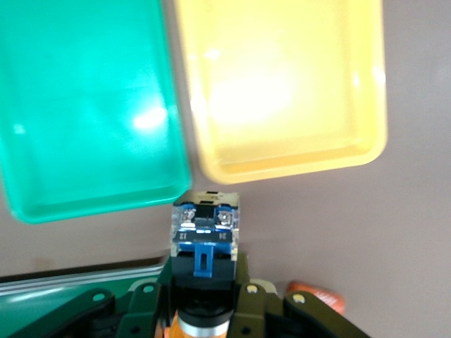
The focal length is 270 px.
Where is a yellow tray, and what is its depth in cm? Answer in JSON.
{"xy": [287, 73], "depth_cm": 39.2}
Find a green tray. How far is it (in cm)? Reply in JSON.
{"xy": [91, 139], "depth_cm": 39.0}
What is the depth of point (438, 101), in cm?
41.2
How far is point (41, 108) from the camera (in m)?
0.381
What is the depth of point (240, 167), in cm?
39.7
